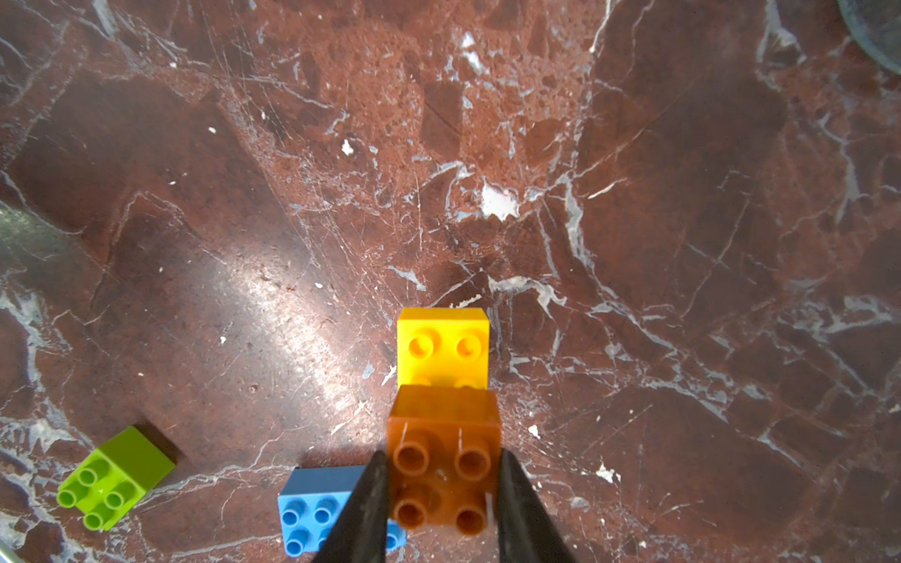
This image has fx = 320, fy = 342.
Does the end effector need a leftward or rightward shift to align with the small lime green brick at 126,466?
left

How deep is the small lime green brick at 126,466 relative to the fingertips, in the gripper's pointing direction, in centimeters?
4.1

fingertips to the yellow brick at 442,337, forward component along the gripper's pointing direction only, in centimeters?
2.7

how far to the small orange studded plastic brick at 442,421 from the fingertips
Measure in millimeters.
17

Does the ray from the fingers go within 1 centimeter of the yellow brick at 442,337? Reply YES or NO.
NO.

